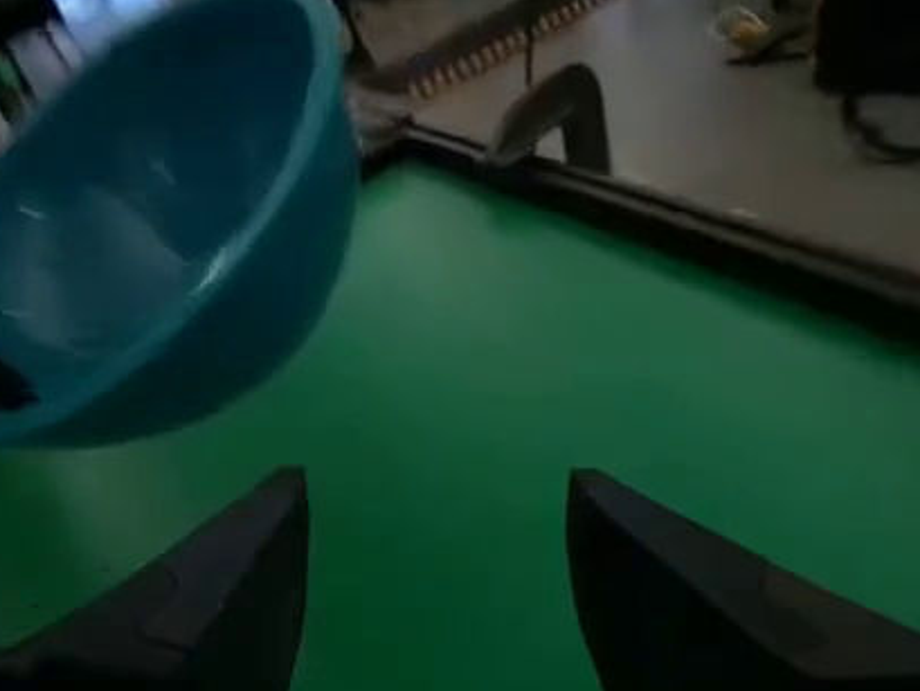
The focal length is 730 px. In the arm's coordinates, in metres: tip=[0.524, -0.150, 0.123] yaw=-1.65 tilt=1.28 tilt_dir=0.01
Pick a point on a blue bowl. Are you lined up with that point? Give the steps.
Blue bowl: pixel (133, 264)
Where the gripper would land if lowered straight down: below the picture
Offset right in the picture ≈ -0.100 m
Offset up in the picture ≈ 0.144 m
Picture right, in the arm's axes = (cos(yaw), sin(yaw)) = (cos(-1.65), sin(-1.65)) = (-0.079, -0.997)
Picture up, in the arm's axes = (-sin(yaw), cos(yaw)) = (0.997, -0.079)
Move = offset right × picture right + offset up × picture up = -0.100 × (-0.079, -0.997) + 0.144 × (0.997, -0.079) = (0.151, 0.088) m
Target = tip + move = (0.524, -0.150) + (0.151, 0.088) = (0.675, -0.062) m
Length of the move = √(0.151² + 0.088²) = 0.175 m
Lined up (within 0.02 m)? 0.175 ≥ 0.02, so no
